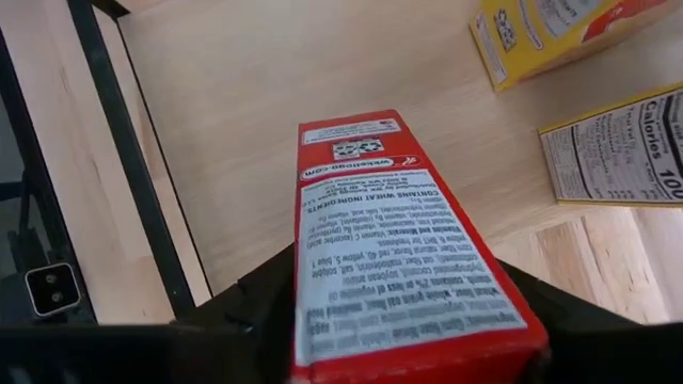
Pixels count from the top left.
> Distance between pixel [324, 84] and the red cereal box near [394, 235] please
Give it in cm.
13.8 centimetres
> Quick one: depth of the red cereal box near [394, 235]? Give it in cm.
7.8 centimetres
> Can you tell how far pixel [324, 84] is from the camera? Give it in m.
0.194 metres
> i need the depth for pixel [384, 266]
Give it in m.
0.070 metres
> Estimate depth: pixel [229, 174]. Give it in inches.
7.8 inches
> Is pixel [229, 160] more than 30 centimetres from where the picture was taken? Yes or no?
no
